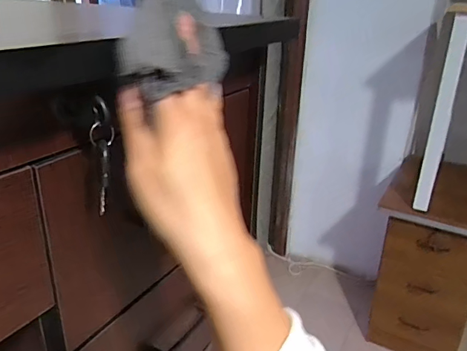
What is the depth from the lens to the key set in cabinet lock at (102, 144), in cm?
28.6
